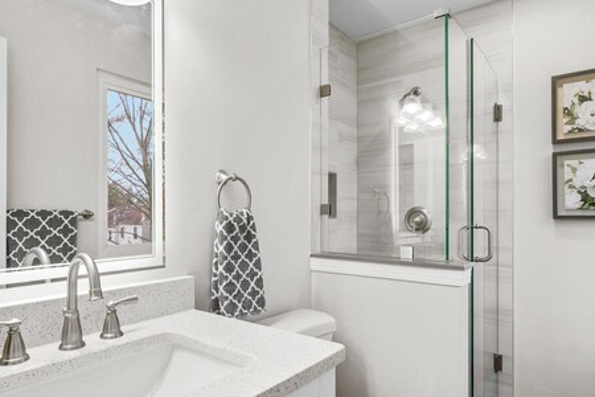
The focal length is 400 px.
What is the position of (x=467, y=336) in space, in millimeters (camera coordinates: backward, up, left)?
(-1540, -532, -648)

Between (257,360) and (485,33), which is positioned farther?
(485,33)

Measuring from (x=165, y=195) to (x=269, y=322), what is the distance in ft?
2.18

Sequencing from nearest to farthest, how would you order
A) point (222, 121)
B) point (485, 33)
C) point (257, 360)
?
1. point (257, 360)
2. point (222, 121)
3. point (485, 33)

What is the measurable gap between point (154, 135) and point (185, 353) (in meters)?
0.67

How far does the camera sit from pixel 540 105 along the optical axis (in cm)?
230

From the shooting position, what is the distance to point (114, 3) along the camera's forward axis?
3.85 ft

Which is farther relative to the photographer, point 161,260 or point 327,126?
point 327,126

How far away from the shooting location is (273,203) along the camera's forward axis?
1.73 metres

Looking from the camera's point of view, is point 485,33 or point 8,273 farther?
point 485,33

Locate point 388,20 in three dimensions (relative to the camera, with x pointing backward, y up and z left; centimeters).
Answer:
(-259, 111, -56)

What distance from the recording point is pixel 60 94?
3.40 ft

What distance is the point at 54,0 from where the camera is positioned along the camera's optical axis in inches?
41.1

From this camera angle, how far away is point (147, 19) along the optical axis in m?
1.25

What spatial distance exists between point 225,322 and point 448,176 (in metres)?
1.06

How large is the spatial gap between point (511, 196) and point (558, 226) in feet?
0.92

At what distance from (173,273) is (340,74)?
131 cm

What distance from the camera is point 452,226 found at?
1.67 metres

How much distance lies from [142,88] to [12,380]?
858mm

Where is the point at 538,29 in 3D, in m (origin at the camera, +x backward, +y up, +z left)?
(-2.34, 0.93, -1.33)

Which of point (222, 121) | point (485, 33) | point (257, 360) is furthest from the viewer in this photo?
point (485, 33)

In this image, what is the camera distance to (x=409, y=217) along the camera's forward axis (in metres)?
1.74

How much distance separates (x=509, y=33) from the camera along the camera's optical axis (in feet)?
7.95
